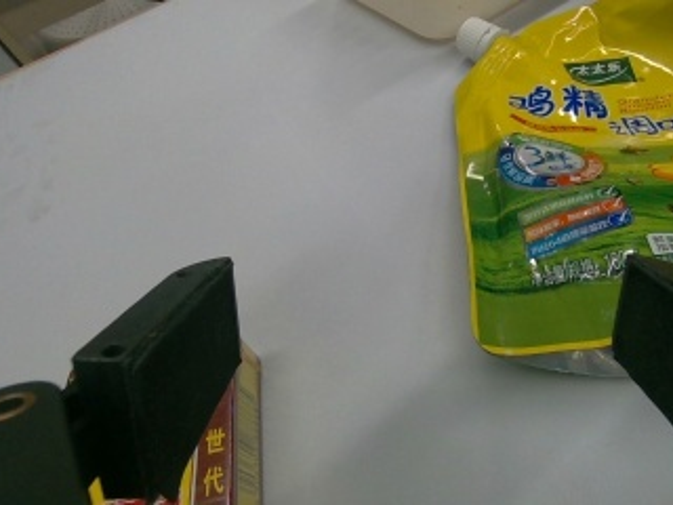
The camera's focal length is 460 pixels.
The pouch seen at (x=646, y=179) appears at a camera distance of 15.3cm.
The distance between the lens and the spot at (x=366, y=379) is 16.1cm.
Looking at the spot at (x=118, y=259) and the spot at (x=419, y=384), the one further back is the spot at (x=118, y=259).
Depth comparison of the spot at (x=118, y=135) and the spot at (x=356, y=447): the farther is the spot at (x=118, y=135).
The straight-line distance between the pouch seen at (x=646, y=179) and the spot at (x=118, y=135) is 28.2cm.
Along the camera's viewing axis, the spot at (x=432, y=461) is 14.0cm out.
